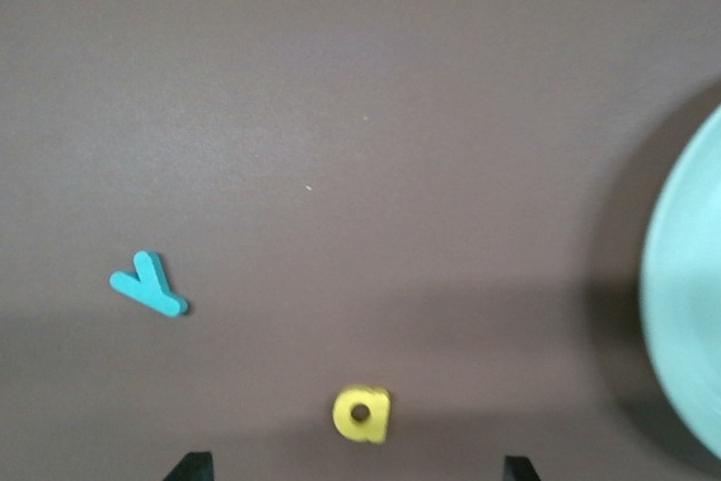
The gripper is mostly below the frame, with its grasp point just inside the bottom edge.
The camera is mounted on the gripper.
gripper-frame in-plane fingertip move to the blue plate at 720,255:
6.1 inches to the right, 2.7 inches up
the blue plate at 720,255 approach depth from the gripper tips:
2.3 inches
